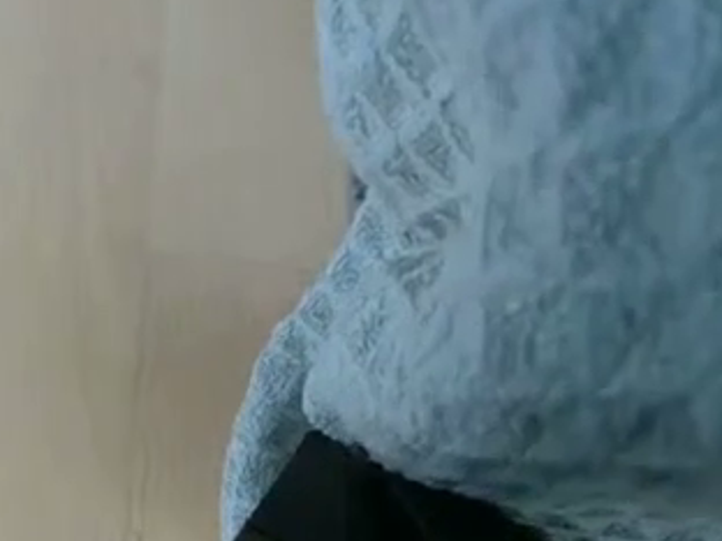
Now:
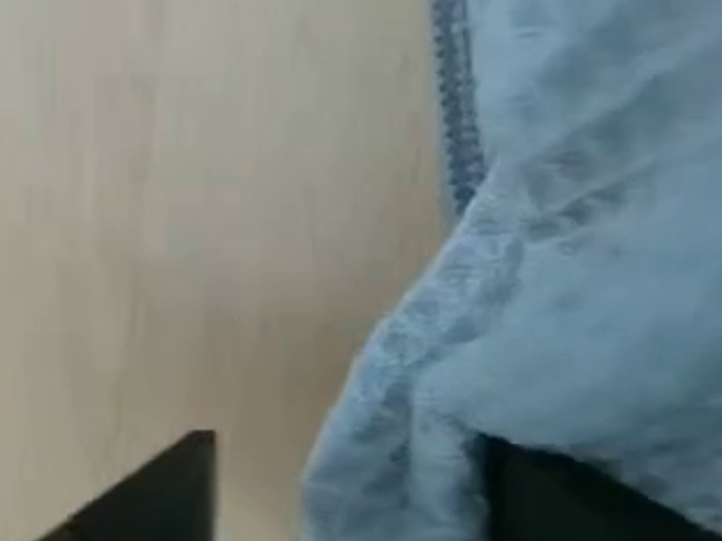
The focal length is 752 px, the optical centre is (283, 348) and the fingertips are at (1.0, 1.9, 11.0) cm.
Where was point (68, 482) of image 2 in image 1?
[85, 487]
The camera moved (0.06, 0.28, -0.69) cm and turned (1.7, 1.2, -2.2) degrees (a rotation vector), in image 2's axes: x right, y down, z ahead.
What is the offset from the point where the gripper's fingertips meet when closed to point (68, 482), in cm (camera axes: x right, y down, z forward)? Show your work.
Match in image 1: (85, 487)
Lens distortion: small
Without the rotation = (85, 487) rotated by (-1.7, -1.2, 2.2) degrees = (61, 503)
Disparity in y = 503 − 482 = 21 px
Pixels from centre = 503 − 348 = 155 px
Depth = (focal length × move down − pixels from centre × move ahead) ÷ disparity = (752 × 0.28 − 155 × (-0.69)) ÷ 21 = (210.56 − (-106.95)) ÷ 21 = 317.51 ÷ 21 = 15.1 cm
Right of the camera = (x − centre x) × depth ÷ focal length = (68 − 283) × 15.1 ÷ 752 = -4.3 cm
Down from the camera = (y − centre y) × depth ÷ focal length = (482 − 348) × 15.1 ÷ 752 = 2.7 cm
Offset = (right, down, depth) − fingertips = (-4.3, 2.7, 15.1) − (1.0, 1.9, 11.0) = (-5.3, 0.8, 4.1) cm
Between the fingers? no
